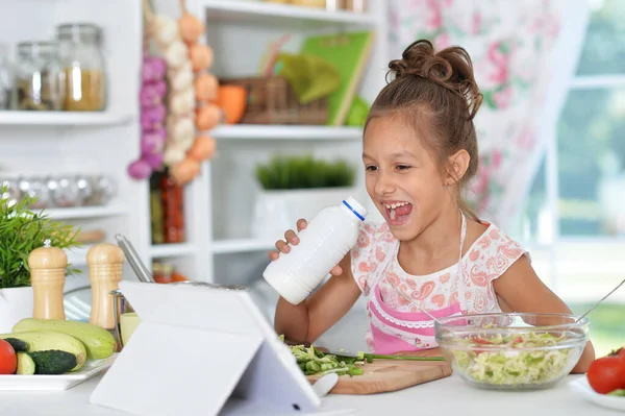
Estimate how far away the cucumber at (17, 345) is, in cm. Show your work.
Endpoints: (3, 338), (28, 350)
Real size ≈ 4.4 cm
Size in pixels = √((28 − 3)² + (350 − 338)²) = 28 px
Focal length ≈ 1250 px
Depth = focal length × real size ÷ size in pixels = 1250 × 4.4 ÷ 28 = 196.4 cm
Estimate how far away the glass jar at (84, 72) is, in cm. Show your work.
Endpoints: (78, 23), (86, 111)
Real size ≈ 24.5 cm
Size in pixels = √((86 − 78)² + (111 − 23)²) = 88 px
Depth = focal length × real size ÷ size in pixels = 1250 × 24.5 ÷ 88 = 348.0 cm
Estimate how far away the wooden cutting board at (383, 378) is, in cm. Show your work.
Endpoints: (339, 376), (449, 376)
Real size ≈ 16.6 cm
Size in pixels = 449 − 339 = 110 px
Depth = focal length × real size ÷ size in pixels = 1250 × 16.6 ÷ 110 = 188.6 cm
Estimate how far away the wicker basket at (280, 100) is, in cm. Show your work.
Endpoints: (220, 81), (327, 122)
Real size ≈ 36.3 cm
Size in pixels = √((327 − 220)² + (122 − 81)²) = 115 px
Depth = focal length × real size ÷ size in pixels = 1250 × 36.3 ÷ 115 = 394.6 cm
